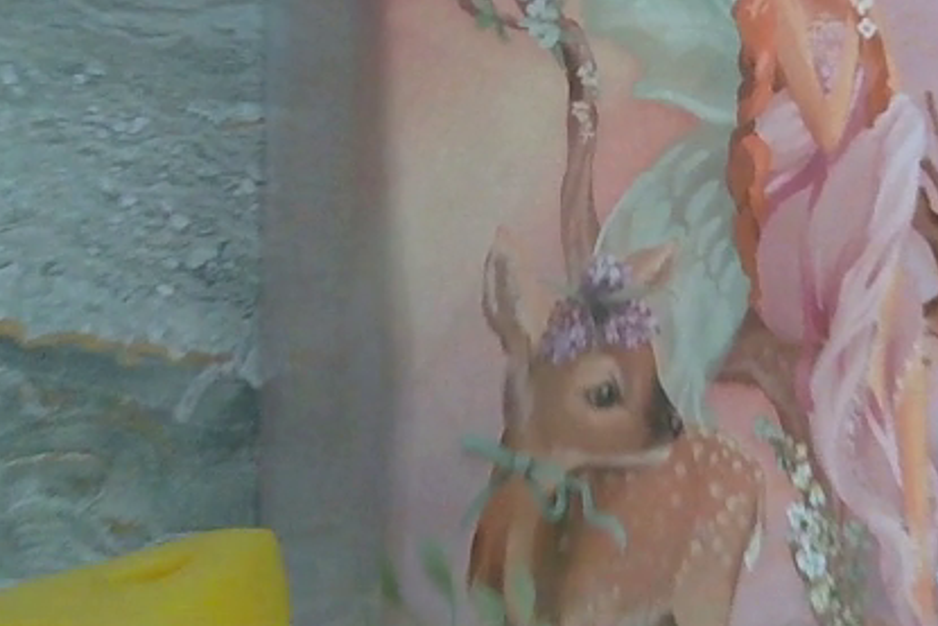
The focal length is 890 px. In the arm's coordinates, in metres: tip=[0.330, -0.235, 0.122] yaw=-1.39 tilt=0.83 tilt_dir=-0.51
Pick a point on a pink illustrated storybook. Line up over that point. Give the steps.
Pink illustrated storybook: pixel (826, 227)
Where the gripper would land: (519, 544)
Offset right in the picture ~ 0.056 m
Offset up in the picture ~ 0.045 m
Picture right, in the arm's axes = (cos(yaw), sin(yaw)) = (cos(-1.39), sin(-1.39)) = (0.180, -0.984)
Picture up, in the arm's axes = (-sin(yaw), cos(yaw)) = (0.984, 0.180)
Move = offset right * picture right + offset up * picture up = 0.056 * (0.180, -0.984) + 0.045 * (0.984, 0.180) = (0.054, -0.047) m
New position = tip + move = (0.330, -0.235) + (0.054, -0.047) = (0.384, -0.282) m
Distance to move = sqrt(0.054**2 + (-0.047)**2) = 0.072 m
Already lined up (within 0.02 m)? 0.072 >= 0.02, so no
